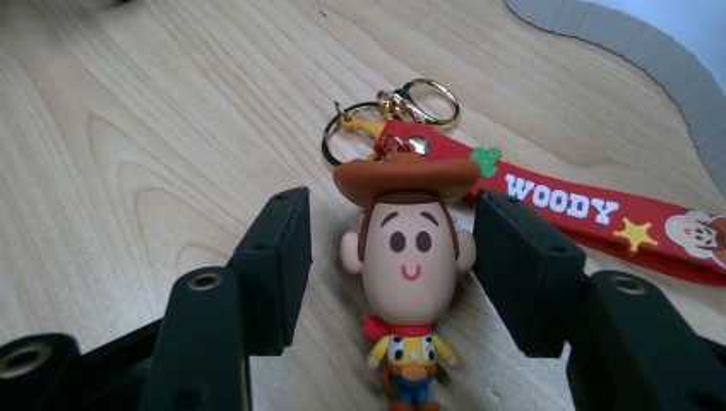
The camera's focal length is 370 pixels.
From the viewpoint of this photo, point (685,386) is 5 cm away.
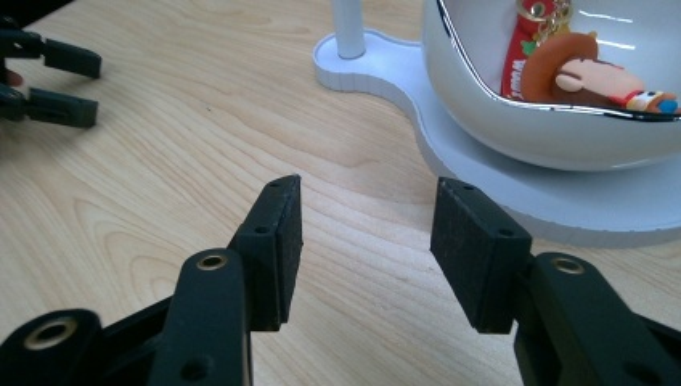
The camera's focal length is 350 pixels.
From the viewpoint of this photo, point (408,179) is 20 cm away.
